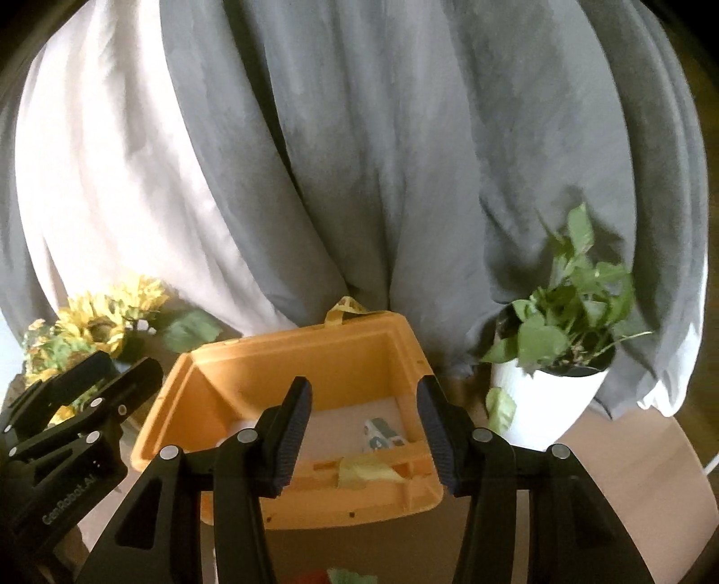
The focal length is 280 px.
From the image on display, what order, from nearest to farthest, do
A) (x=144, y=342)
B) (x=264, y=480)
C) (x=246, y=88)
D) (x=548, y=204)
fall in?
(x=264, y=480), (x=246, y=88), (x=548, y=204), (x=144, y=342)

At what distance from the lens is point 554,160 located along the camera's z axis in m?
0.203

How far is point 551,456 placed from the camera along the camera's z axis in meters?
0.060

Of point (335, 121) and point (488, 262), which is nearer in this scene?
point (335, 121)

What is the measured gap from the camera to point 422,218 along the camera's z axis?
0.242 metres

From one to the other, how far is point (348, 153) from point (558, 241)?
0.218 metres

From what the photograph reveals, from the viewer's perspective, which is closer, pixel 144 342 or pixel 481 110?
pixel 481 110

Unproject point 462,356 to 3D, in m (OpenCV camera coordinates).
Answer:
(0.147, 0.072, 0.393)

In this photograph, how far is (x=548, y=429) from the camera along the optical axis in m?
0.224

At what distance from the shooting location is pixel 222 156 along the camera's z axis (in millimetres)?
230

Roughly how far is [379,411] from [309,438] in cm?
10.1

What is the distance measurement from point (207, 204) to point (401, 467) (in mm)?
389

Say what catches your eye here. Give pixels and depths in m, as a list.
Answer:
- white pot (553,382): 0.186 m
- blue-and-white tissue pack (380,434): 0.317 m

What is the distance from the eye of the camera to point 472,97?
23.6 cm

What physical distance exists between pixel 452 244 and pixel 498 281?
0.513 feet

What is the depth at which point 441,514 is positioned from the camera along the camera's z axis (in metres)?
0.226

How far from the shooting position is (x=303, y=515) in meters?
0.226

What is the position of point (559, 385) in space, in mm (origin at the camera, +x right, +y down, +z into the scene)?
(165, 65, 184)
